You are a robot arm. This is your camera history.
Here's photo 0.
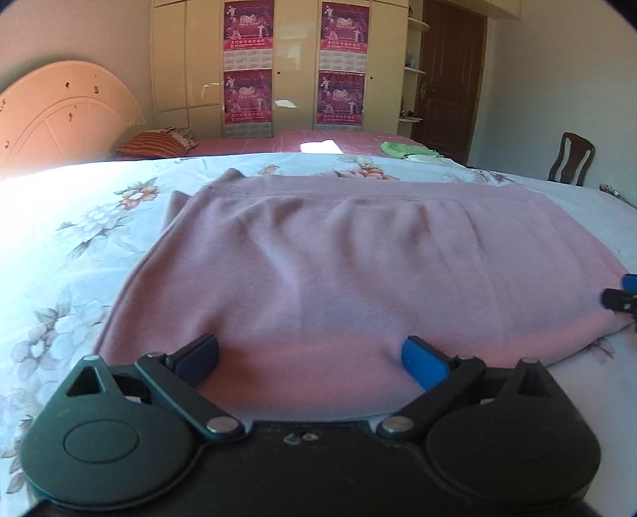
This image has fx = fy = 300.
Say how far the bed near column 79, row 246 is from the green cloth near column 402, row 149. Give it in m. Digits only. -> 1.5
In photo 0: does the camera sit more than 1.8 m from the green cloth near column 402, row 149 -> no
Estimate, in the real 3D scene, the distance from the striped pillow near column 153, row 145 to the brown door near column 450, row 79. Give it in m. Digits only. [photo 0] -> 2.9
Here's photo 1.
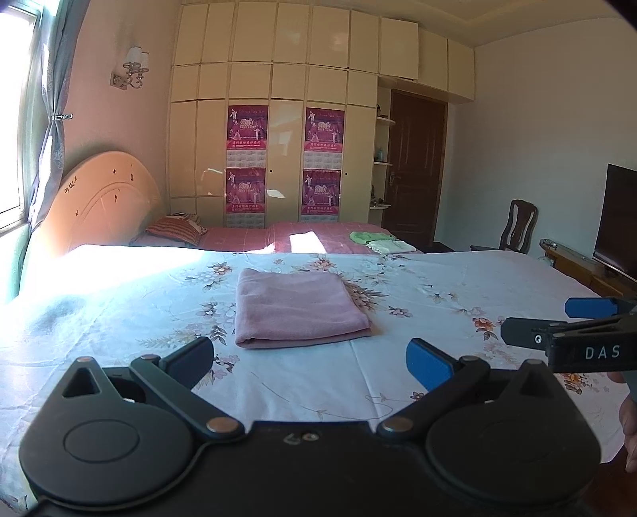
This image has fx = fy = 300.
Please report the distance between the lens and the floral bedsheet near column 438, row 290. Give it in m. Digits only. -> 0.7
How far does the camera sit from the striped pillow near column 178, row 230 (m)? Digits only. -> 1.9
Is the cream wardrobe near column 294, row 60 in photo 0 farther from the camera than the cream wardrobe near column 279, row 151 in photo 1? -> no
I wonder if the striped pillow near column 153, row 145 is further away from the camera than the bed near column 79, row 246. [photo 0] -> yes
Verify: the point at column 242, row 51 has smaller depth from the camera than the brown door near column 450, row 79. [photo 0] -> yes
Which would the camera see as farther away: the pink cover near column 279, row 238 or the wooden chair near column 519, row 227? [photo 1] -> wooden chair
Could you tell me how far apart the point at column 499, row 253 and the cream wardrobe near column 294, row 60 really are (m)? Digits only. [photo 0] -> 2.3
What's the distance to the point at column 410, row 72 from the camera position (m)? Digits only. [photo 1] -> 2.5
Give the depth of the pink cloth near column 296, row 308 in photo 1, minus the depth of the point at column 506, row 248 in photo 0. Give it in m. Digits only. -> 0.3
